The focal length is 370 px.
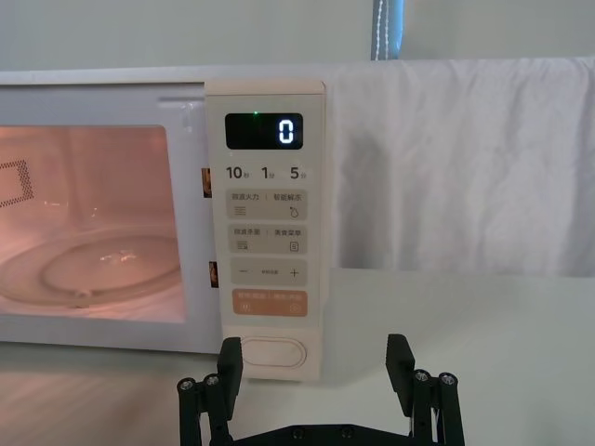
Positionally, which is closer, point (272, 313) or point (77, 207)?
point (272, 313)

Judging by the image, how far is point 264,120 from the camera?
0.803ft

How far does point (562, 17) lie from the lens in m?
0.680

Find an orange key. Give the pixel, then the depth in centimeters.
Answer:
(271, 301), 28.7 centimeters

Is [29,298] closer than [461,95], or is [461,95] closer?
[29,298]

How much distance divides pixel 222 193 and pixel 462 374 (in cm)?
27.3

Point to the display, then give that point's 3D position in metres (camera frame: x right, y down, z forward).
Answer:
(265, 130), at (-0.021, -0.064, 0.247)

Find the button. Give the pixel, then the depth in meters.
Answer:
(271, 355), 0.304 meters

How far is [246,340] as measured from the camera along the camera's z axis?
30.1cm

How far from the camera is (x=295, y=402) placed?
305 millimetres

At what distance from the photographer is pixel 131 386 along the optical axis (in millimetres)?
318

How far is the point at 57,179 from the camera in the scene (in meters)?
0.548

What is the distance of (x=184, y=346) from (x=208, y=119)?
0.695 feet

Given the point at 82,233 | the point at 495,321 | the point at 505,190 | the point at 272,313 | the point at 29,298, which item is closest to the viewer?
the point at 272,313

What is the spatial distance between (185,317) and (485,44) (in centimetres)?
74.3

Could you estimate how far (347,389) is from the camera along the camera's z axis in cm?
32.0

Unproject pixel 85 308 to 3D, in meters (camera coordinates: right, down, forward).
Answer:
(-0.206, 0.082, 0.355)

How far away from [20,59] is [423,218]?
0.940 m

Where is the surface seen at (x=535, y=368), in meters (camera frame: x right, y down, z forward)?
(0.228, 0.137, 0.346)

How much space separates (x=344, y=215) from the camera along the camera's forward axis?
0.629 metres
